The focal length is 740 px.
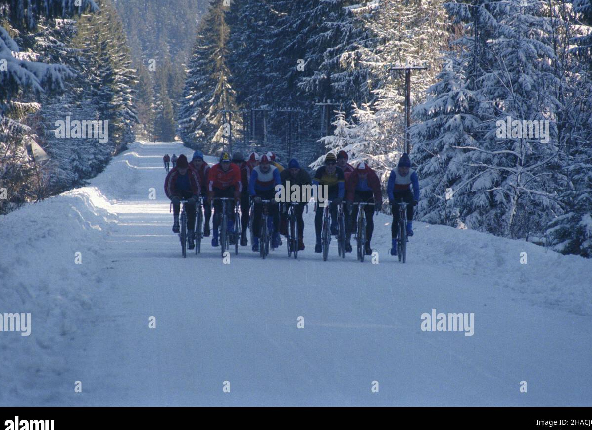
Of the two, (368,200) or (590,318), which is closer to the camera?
(590,318)

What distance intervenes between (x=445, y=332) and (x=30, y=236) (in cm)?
931

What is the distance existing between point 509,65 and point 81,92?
38.0 meters

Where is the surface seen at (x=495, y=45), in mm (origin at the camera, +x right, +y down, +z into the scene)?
(7930, -6740, 29244)

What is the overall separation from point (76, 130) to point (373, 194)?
32.1 meters

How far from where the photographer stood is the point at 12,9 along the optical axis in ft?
44.3

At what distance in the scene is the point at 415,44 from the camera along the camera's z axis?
122 feet

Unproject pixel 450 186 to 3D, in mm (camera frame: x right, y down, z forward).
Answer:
(5922, -1080, 28195)

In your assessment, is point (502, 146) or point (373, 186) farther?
point (502, 146)

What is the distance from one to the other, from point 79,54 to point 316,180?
118 feet

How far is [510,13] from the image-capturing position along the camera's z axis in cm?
2842

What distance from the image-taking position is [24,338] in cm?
756

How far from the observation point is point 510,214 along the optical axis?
2739 cm

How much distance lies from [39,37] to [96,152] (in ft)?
94.4

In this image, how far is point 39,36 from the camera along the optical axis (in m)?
35.7

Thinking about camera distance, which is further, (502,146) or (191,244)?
(502,146)

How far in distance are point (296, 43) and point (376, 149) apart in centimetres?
1247

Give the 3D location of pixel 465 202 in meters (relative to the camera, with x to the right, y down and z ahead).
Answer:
(6.44, -0.47, 27.97)

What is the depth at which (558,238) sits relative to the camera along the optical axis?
809 inches

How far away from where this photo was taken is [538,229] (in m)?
28.9

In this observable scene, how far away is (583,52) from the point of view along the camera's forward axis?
21.0 metres
